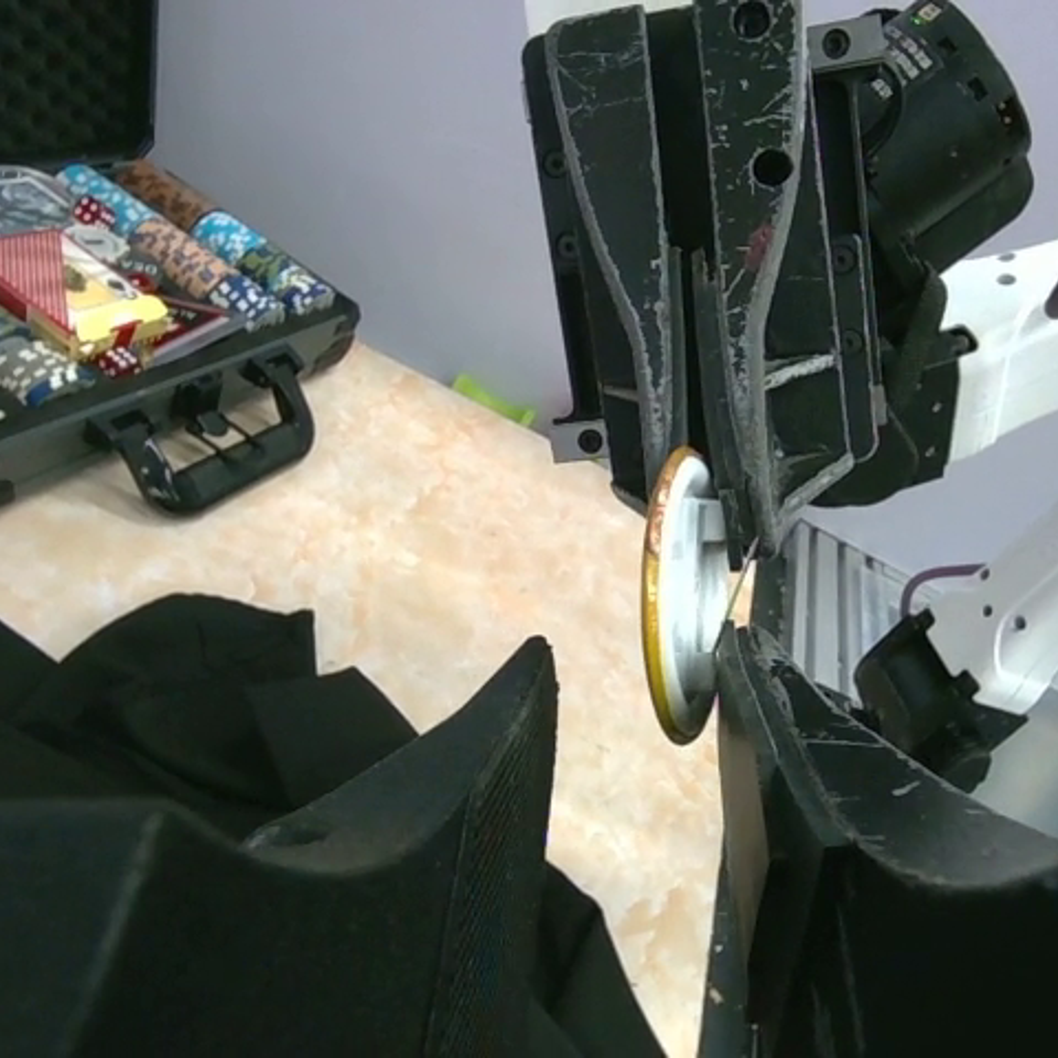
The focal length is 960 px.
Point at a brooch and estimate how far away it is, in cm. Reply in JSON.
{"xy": [679, 596], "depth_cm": 13.2}
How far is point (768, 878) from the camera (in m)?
0.095
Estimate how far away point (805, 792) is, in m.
0.085
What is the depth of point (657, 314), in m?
0.167
